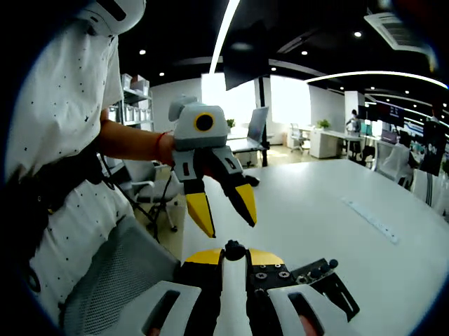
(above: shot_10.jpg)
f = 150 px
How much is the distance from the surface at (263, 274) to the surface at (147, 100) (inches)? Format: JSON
{"estimate_in": 142.8}

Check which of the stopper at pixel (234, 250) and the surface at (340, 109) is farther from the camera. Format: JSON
{"estimate": "surface at (340, 109)"}

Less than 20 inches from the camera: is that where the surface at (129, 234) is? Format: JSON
{"estimate": true}

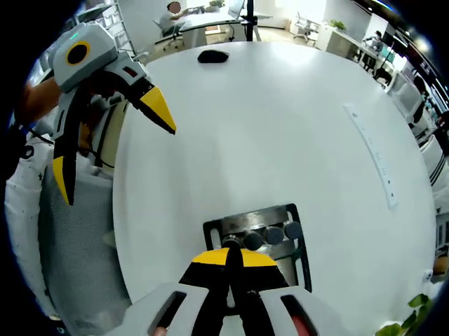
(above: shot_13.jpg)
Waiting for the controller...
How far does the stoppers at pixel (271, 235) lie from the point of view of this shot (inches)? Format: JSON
{"estimate_in": 5.4}

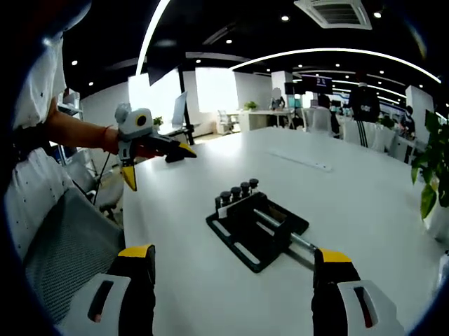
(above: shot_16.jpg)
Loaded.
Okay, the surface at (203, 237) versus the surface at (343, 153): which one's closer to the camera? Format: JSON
{"estimate": "surface at (203, 237)"}

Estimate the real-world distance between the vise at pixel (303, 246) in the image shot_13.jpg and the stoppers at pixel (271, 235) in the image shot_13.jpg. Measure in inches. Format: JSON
{"estimate_in": 3.5}

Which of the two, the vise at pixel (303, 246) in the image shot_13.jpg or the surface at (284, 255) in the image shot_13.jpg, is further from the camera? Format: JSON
{"estimate": "vise at pixel (303, 246) in the image shot_13.jpg"}

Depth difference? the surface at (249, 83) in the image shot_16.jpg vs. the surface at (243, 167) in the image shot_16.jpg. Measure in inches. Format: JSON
{"estimate_in": 183.6}

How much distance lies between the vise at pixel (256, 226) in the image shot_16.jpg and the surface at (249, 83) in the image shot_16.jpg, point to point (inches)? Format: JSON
{"estimate_in": 250.5}

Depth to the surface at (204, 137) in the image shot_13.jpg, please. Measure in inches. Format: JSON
{"estimate_in": 9.8}

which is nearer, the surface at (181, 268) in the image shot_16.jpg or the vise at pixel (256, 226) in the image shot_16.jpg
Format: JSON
{"estimate": "surface at (181, 268) in the image shot_16.jpg"}

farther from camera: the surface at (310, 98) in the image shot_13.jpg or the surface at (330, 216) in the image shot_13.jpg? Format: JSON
{"estimate": "surface at (310, 98) in the image shot_13.jpg"}

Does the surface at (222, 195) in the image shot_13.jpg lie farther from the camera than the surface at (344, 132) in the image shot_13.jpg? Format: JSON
{"estimate": false}

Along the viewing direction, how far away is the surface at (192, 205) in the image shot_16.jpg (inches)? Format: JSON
{"estimate_in": 13.2}

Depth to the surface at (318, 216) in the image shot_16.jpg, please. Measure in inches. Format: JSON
{"estimate_in": 10.2}

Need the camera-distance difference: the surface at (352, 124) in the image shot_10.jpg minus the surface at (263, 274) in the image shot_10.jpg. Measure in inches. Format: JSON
{"estimate_in": 106.6}

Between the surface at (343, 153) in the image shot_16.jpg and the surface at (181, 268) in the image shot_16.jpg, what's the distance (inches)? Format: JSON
{"estimate_in": 30.4}

